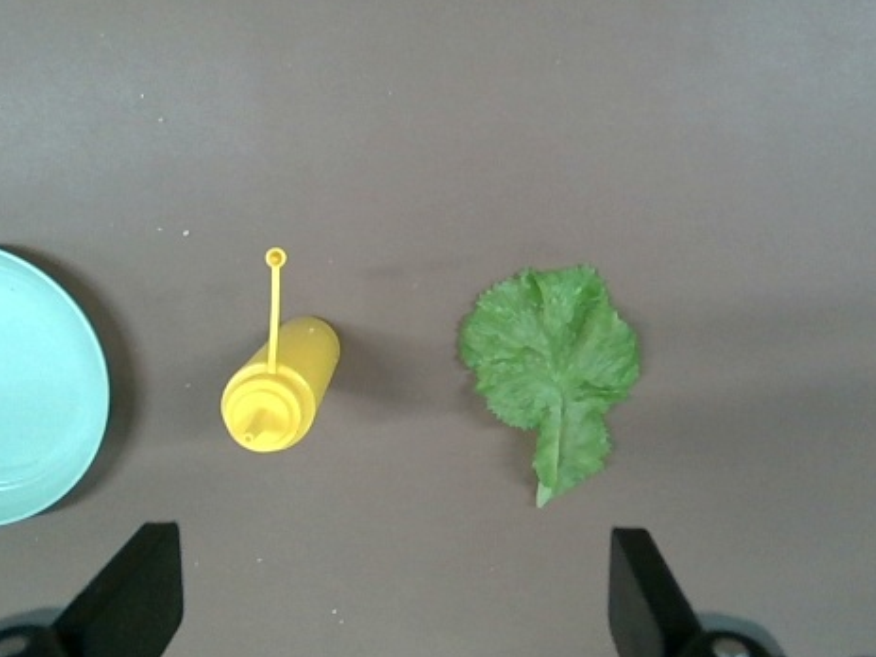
If the end effector travels 0.44 metres straight along where it's pointed, does it stop short of the lettuce leaf? -> No
